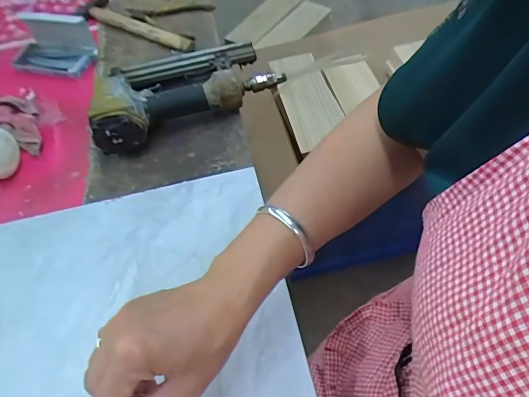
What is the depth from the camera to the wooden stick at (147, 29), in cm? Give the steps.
Opposite edges: (88, 9), (194, 48)
Real span across the line of sight ≈ 18.6 cm
Apparent span = √((194 - 88)² + (48 - 9)²) = 113 px
Focal length ≈ 400 px
Depth = focal length · real span / apparent span = 400 · 18.6 / 113 = 65.8 cm
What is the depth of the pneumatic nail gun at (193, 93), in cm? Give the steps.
Opposite edges: (102, 152), (286, 74)
Real span across the line of sight ≈ 27.3 cm
Apparent span = √((286 - 102)² + (152 - 74)²) = 200 px
Depth = focal length · real span / apparent span = 400 · 27.3 / 200 = 54.6 cm
